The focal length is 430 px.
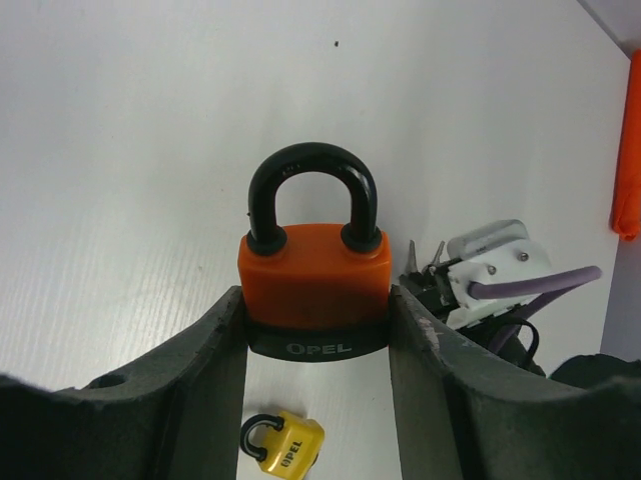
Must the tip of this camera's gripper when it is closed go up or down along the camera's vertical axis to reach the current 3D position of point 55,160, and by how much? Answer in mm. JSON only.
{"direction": "up", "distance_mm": 66}

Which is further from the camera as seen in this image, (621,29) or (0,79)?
(621,29)

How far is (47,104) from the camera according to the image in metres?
0.25

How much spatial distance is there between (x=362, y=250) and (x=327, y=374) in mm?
279

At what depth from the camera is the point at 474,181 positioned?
0.47 m

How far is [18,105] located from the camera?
242mm

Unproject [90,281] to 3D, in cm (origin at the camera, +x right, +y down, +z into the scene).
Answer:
(-14.2, 2.6, 26.8)

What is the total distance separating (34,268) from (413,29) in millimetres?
368

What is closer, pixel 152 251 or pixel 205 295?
pixel 152 251

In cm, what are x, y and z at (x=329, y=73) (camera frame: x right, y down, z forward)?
(0.7, -13.7, 35.6)

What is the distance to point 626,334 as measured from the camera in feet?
2.39

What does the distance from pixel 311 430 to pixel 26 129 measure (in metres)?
0.28

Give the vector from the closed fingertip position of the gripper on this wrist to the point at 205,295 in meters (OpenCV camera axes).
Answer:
(-0.082, 0.021, 0.161)

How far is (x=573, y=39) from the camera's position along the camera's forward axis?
0.57 m

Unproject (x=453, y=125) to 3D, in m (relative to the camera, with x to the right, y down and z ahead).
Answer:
(0.137, -0.119, 0.445)

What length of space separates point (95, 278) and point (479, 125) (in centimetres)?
40.0

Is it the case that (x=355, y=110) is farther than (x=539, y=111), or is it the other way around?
(x=539, y=111)

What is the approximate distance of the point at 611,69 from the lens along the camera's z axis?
640mm

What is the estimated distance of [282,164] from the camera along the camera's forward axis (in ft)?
0.35

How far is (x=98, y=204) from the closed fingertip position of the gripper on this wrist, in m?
0.19

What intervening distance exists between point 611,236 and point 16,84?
773mm

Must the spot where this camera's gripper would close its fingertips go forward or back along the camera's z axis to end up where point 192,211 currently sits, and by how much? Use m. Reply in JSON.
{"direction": "forward", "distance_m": 0.152}

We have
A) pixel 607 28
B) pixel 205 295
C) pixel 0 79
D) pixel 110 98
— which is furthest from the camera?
pixel 607 28

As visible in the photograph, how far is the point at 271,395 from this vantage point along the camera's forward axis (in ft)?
1.13

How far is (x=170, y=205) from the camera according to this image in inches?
11.52

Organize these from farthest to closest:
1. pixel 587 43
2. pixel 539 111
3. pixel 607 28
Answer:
pixel 607 28, pixel 587 43, pixel 539 111

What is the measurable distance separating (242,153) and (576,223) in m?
0.51
